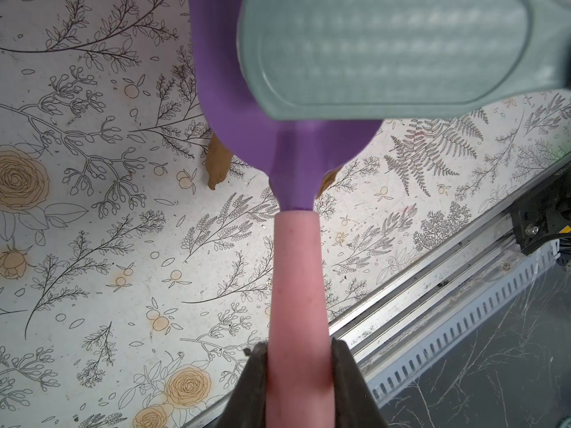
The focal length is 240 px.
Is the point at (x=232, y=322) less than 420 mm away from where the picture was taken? Yep.
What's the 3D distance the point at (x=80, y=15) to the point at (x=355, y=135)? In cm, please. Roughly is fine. 21 cm.
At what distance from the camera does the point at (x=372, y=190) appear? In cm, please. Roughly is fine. 24 cm.
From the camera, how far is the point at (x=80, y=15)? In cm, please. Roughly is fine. 17 cm.
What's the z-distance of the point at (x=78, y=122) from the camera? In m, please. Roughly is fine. 0.18 m.
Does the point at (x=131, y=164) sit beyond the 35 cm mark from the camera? Nope.
